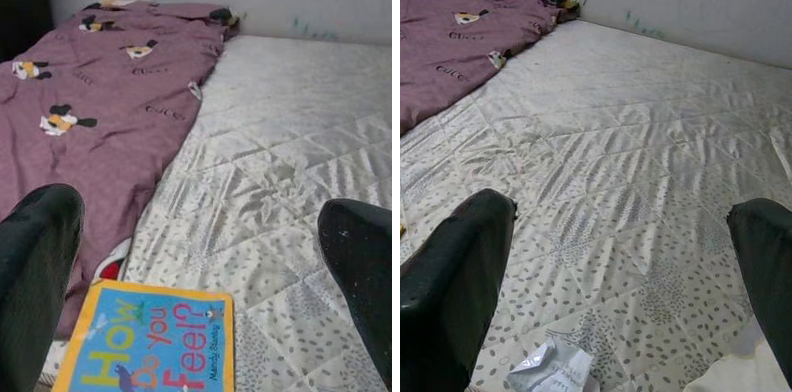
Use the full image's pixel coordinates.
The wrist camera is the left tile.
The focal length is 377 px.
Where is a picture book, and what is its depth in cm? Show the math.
Position in the image: (147, 350)
Edges: (70, 343), (232, 343)
Apparent size = 232 - 70 = 162 px
Physical size ≈ 19.1 cm
Depth = focal length · physical size / apparent size = 377 · 19.1 / 162 = 44.4 cm
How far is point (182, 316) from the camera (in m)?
0.48
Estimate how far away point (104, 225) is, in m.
0.58
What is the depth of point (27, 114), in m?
0.89
